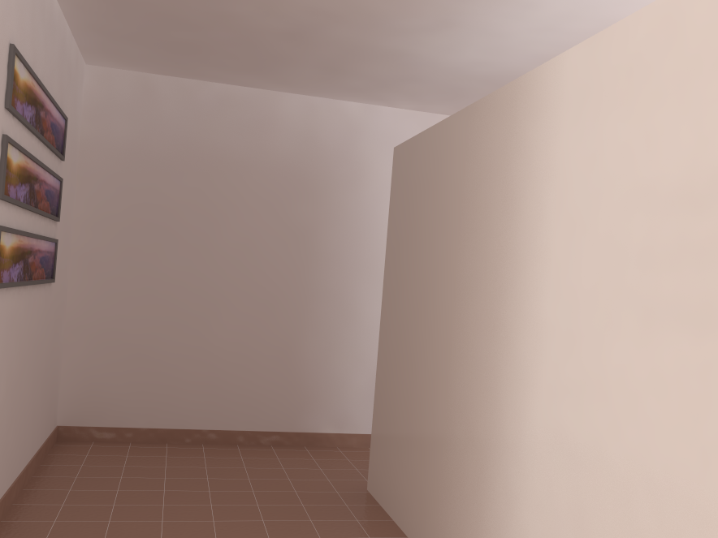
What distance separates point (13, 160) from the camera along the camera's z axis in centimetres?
295

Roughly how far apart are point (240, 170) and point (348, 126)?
848mm

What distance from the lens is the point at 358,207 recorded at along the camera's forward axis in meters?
5.23

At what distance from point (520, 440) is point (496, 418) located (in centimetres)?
19

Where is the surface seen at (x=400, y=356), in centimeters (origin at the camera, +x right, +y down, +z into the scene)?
(22, 46, 377)

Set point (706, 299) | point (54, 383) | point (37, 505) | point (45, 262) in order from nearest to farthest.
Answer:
point (706, 299) < point (37, 505) < point (45, 262) < point (54, 383)

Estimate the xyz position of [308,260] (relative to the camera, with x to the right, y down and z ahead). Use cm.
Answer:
(-36, -6, 514)

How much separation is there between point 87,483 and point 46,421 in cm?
65

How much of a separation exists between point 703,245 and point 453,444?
1.59 m

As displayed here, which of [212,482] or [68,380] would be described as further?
[68,380]

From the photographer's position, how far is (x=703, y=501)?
62.4 inches

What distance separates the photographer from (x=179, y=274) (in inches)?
194

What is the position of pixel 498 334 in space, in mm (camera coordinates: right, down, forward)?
(514, 243, 2659)

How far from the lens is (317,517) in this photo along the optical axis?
11.8 ft

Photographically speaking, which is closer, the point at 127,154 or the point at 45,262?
the point at 45,262

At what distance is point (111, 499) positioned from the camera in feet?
11.9

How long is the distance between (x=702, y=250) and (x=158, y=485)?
3194 millimetres

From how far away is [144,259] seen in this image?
16.0 ft

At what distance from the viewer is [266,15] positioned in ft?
11.9

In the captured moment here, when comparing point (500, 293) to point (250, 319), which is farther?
point (250, 319)

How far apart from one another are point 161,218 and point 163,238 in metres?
0.13

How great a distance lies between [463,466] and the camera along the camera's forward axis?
2.86 meters

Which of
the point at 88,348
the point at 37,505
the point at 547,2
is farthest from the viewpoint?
the point at 88,348
